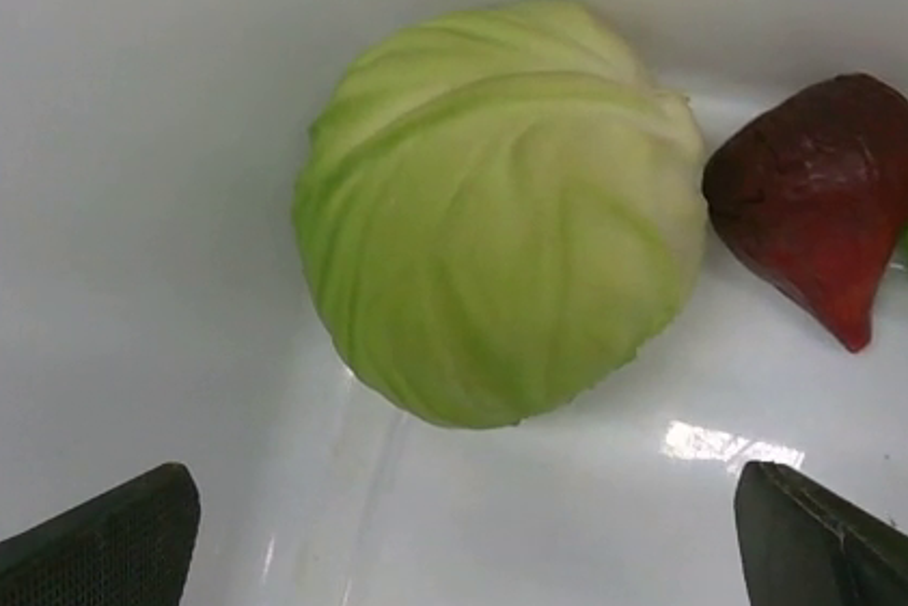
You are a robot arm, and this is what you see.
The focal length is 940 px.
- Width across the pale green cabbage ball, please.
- To fit around the pale green cabbage ball, the fingers should spread 9.3cm.
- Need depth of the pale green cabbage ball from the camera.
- The distance between the lens and the pale green cabbage ball is 18.6cm.
